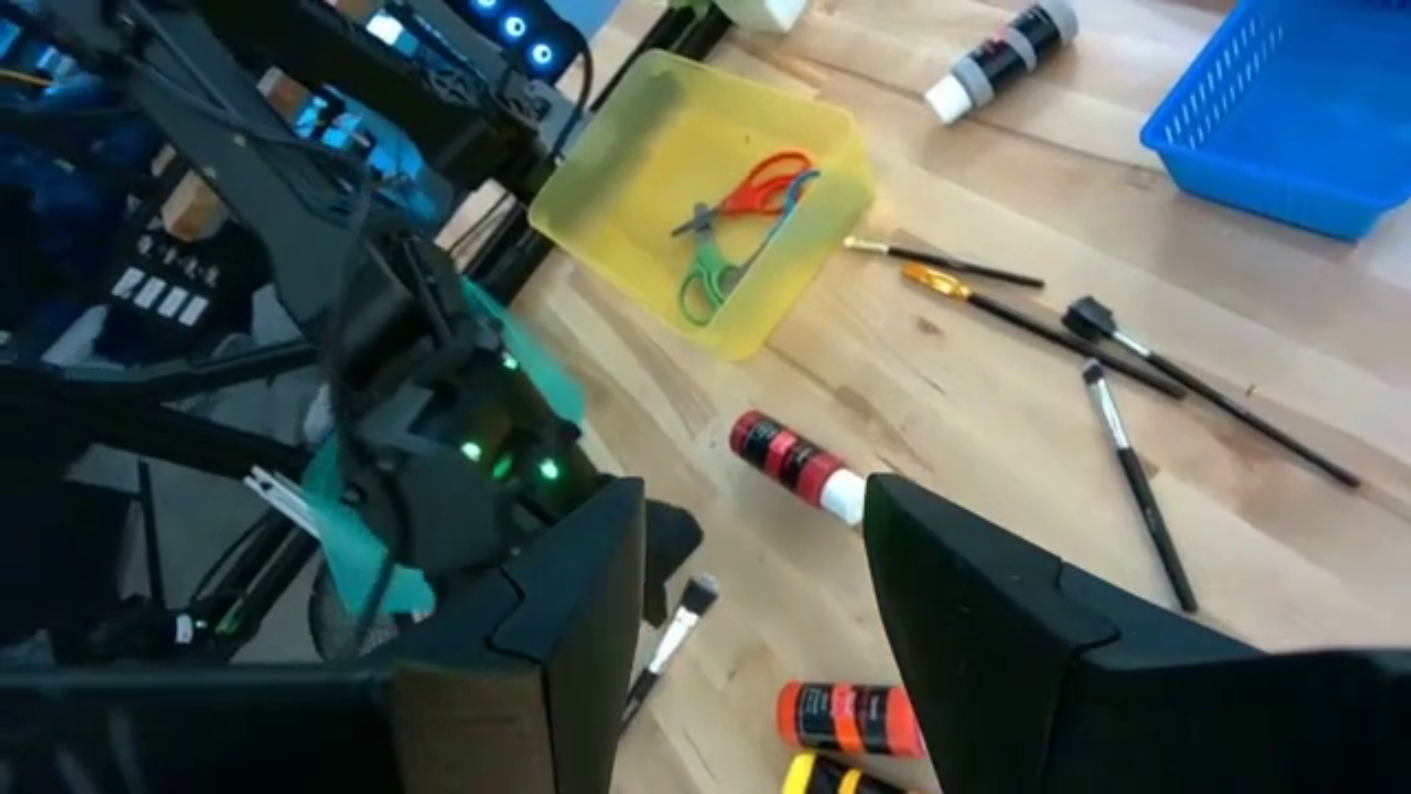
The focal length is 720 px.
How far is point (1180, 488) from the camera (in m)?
0.35
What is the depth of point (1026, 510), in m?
0.39
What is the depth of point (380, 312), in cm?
33.7
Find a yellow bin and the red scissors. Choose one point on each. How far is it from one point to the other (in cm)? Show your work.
Yellow bin: pixel (688, 124), depth ≈ 65.6 cm
Red scissors: pixel (757, 199), depth ≈ 57.4 cm
Gap across the image ≈ 10.7 cm
Depth gap = 65.6 - 57.4 = 8.2 cm
Straight-line distance = √(gap across the image² + depth gap²) = √(10.7² + 8.2²) = 13.5 cm
